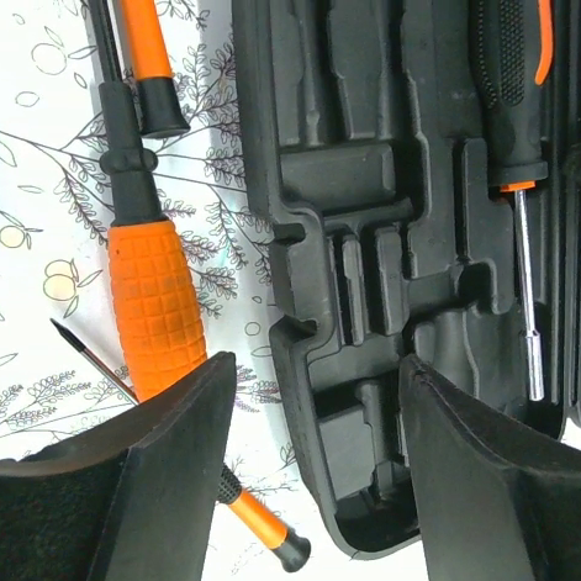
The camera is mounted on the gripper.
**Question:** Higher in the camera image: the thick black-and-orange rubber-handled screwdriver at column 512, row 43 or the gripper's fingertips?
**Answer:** the thick black-and-orange rubber-handled screwdriver at column 512, row 43

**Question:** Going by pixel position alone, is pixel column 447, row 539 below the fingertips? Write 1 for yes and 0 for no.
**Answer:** 1

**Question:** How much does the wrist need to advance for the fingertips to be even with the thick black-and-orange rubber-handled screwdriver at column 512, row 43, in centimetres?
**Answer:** 11.0

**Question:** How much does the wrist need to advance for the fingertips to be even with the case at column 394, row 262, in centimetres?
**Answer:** 4.8

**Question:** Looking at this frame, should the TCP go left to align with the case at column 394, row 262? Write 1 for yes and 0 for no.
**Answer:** 0

